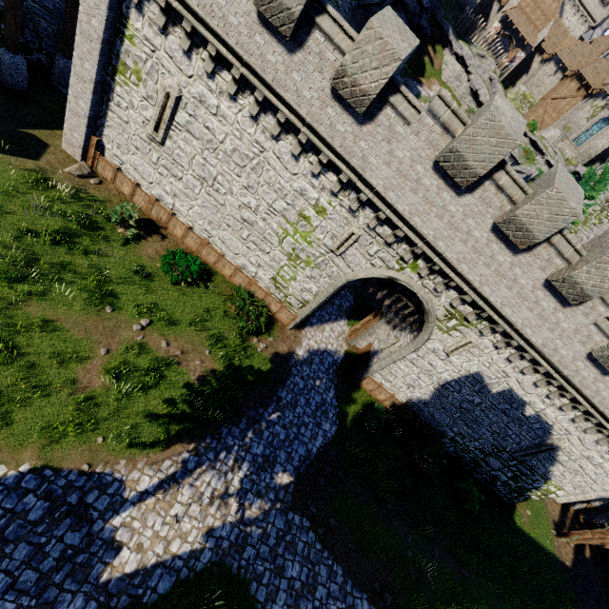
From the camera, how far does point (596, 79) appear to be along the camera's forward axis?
37781mm

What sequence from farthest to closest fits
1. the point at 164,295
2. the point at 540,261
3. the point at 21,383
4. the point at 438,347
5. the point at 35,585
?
the point at 438,347
the point at 164,295
the point at 540,261
the point at 21,383
the point at 35,585

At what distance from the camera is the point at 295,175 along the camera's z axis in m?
12.0

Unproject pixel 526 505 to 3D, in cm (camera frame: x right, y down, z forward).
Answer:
(1577, 1428, 2161)

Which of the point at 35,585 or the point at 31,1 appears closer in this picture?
the point at 35,585

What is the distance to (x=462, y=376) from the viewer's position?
15.4 meters

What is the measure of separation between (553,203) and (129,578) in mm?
15938

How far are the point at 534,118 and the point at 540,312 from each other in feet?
148

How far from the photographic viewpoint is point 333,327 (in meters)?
19.2

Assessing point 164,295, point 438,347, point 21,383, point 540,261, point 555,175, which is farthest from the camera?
point 438,347

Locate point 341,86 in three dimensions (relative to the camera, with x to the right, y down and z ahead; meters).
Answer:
(1.12, -6.65, 9.27)

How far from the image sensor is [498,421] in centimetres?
1642

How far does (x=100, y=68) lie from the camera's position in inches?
453

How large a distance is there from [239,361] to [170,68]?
1154cm

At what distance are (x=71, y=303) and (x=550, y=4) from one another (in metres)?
59.5

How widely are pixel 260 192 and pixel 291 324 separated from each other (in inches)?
269

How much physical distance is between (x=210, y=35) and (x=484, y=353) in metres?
16.5

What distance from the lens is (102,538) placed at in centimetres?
806

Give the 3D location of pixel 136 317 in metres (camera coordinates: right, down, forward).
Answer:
(-6.55, 0.50, 11.88)

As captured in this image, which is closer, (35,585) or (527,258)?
(35,585)

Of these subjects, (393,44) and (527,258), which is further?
(527,258)

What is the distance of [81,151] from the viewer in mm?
13664

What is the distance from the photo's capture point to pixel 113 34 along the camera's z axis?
10984mm
